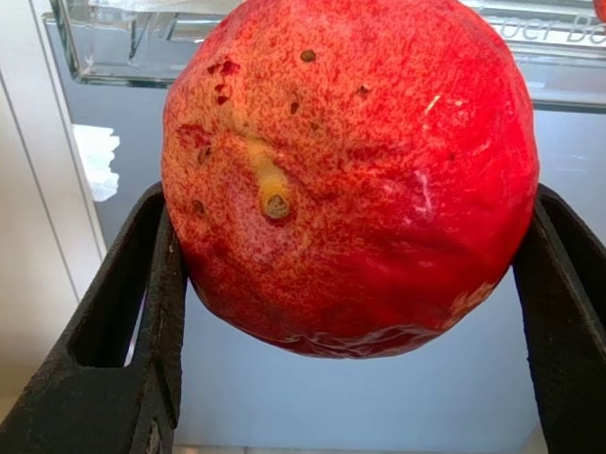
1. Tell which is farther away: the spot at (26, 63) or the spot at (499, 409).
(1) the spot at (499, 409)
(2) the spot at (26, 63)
1
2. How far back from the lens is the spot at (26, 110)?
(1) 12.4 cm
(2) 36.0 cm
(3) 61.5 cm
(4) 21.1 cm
3
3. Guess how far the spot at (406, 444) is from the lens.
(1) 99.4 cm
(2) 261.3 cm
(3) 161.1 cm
1
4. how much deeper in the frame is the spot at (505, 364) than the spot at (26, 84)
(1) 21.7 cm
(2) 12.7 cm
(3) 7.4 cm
1
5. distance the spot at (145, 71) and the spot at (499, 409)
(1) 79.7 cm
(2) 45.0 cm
1
